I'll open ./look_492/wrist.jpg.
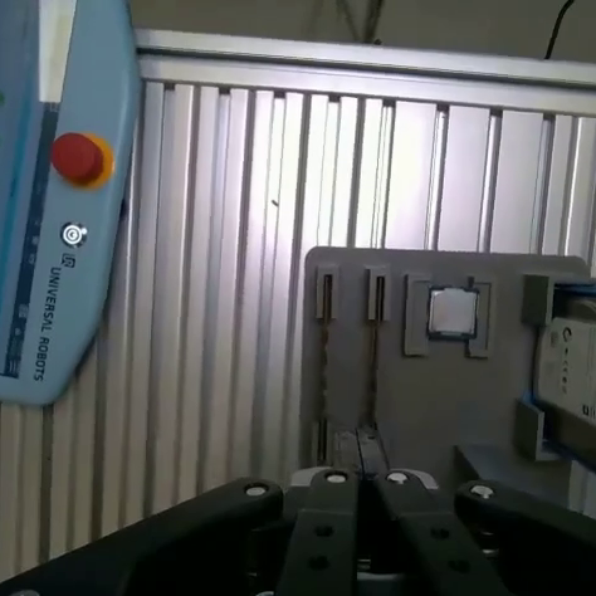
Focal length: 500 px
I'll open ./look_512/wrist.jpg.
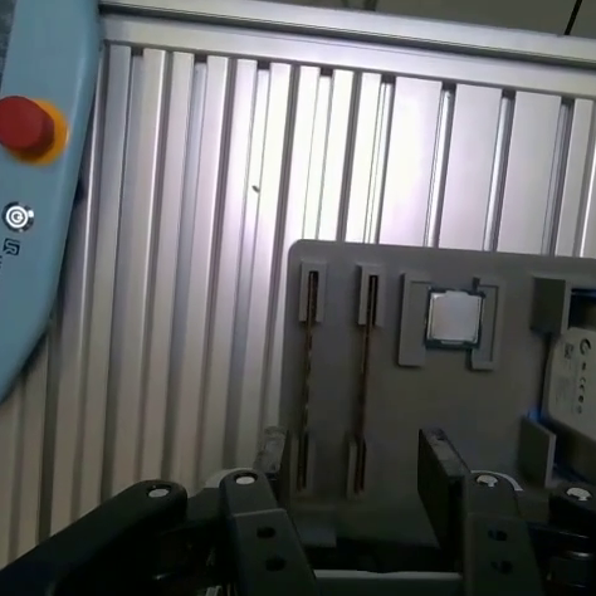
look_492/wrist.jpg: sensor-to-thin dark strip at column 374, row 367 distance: 36 cm.
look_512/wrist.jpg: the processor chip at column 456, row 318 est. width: 3 cm.
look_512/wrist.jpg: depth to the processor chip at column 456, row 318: 31 cm.
